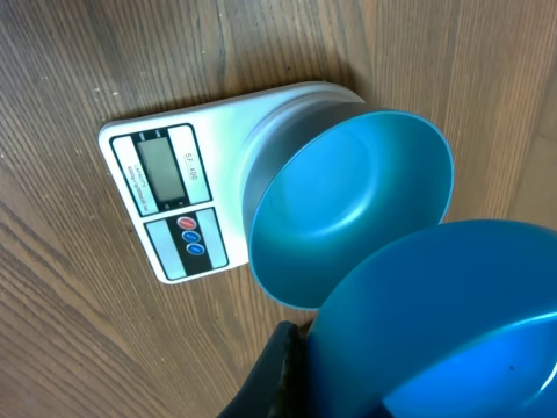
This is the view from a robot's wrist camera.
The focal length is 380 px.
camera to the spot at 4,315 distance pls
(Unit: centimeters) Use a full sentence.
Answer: From where the picture was taken, the spot at 4,315 is about 31.9 centimeters away.
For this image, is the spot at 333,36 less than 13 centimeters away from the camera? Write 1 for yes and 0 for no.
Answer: 0
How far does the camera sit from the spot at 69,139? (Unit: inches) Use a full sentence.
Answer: In camera coordinates, the spot at 69,139 has a depth of 10.4 inches.
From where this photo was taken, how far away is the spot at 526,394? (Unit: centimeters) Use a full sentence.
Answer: The spot at 526,394 sits 10.0 centimeters from the camera.
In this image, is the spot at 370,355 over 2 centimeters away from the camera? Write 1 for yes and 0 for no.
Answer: 1
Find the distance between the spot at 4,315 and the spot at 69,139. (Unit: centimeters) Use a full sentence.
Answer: In the real scene, the spot at 4,315 and the spot at 69,139 are separated by 16.0 centimeters, point to point.
